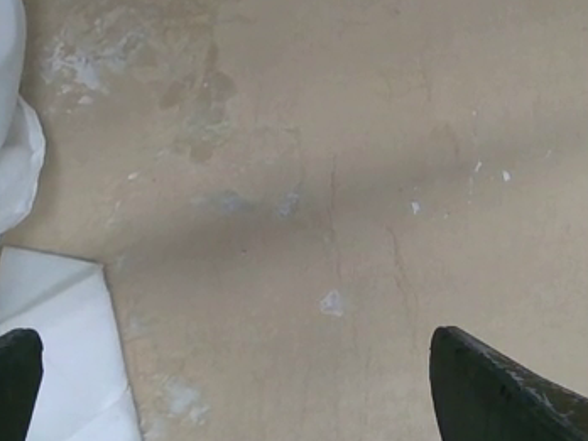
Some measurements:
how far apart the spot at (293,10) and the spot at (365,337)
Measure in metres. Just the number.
0.215
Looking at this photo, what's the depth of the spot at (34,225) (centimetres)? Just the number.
37.8
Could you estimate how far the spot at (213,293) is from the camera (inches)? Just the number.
15.9
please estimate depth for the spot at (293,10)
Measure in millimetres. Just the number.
425
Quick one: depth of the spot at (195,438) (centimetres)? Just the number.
39.5
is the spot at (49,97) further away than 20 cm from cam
yes
